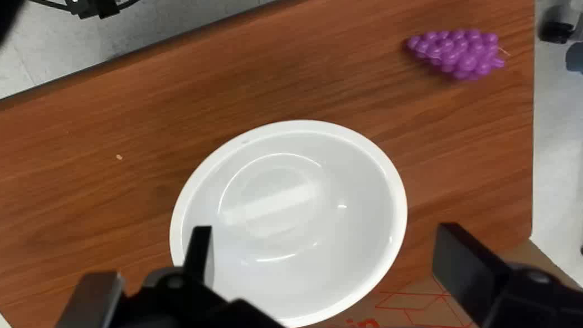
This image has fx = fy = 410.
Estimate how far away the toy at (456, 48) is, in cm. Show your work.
Actual size ≈ 4.3 cm
Endpoints: (455, 29), (458, 79)
Size in pixels = √((458 − 455)² + (79 − 29)²) = 50 px
Depth = focal length × actual size / size in pixels = 410 × 4.3 / 50 = 35.3 cm
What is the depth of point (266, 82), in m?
0.382
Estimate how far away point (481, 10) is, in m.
0.374
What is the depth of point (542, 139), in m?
1.415
